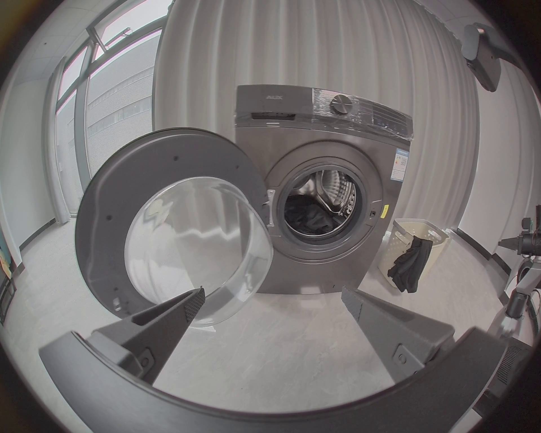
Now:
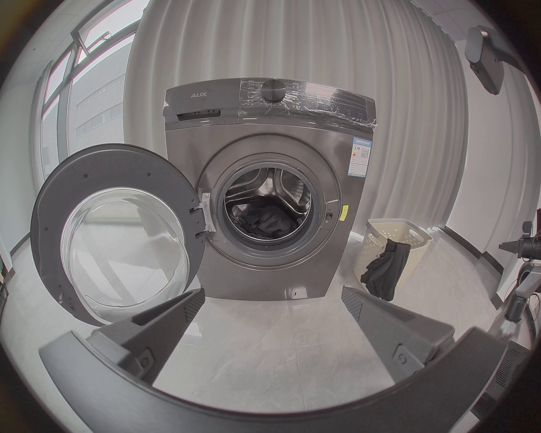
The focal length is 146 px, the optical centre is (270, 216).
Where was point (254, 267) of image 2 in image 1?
[303, 260]
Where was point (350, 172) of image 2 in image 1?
[392, 177]
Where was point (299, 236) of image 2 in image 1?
[344, 232]
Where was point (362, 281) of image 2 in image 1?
[389, 275]
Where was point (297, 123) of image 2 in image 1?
[357, 133]
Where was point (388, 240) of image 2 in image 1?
[414, 237]
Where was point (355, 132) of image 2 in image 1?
[398, 143]
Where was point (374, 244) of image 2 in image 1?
[400, 241]
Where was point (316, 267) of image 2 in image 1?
[356, 260]
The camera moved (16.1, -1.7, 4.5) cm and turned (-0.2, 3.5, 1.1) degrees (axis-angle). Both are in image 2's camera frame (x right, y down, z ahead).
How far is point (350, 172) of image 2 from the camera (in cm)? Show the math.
Match in image 1: (392, 177)
Lens distortion: too large to triangulate
Estimated depth ≈ 38.1 cm
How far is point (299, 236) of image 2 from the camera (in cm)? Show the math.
Match in image 1: (344, 232)
Lens distortion: too large to triangulate
Estimated depth ≈ 50.2 cm
